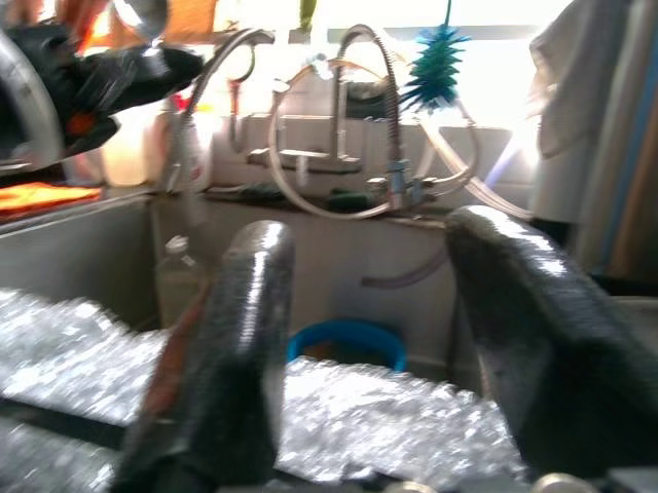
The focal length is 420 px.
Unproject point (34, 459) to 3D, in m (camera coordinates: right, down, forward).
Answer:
(-0.109, 0.085, 0.151)

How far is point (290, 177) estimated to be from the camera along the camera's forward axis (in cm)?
62.8

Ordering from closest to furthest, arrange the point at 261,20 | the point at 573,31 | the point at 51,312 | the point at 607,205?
1. the point at 51,312
2. the point at 607,205
3. the point at 573,31
4. the point at 261,20

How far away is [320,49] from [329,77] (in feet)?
0.129

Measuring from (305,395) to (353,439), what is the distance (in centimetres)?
2.9

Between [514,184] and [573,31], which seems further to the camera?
[514,184]

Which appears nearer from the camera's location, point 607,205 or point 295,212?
point 607,205

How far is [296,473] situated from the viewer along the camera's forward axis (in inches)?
5.35

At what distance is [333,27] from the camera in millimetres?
565

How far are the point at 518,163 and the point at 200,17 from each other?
53.9 centimetres

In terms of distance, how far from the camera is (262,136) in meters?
0.671

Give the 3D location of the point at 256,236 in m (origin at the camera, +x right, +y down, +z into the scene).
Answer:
(-0.014, 0.000, 0.082)

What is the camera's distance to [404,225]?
1.880 feet

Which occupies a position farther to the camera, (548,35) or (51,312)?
(548,35)

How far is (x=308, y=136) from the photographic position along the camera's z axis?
2.149 feet

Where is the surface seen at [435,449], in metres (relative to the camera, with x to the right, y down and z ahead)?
(0.040, 0.080, 0.148)

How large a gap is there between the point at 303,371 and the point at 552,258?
14.2 cm

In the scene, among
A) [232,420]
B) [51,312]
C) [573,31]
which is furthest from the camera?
[573,31]

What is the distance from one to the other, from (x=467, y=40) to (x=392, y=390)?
36.2 cm

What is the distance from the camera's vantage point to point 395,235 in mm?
581

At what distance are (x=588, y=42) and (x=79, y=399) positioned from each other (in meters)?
0.483

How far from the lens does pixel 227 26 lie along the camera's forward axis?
2.136ft

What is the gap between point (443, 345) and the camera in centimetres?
58.7
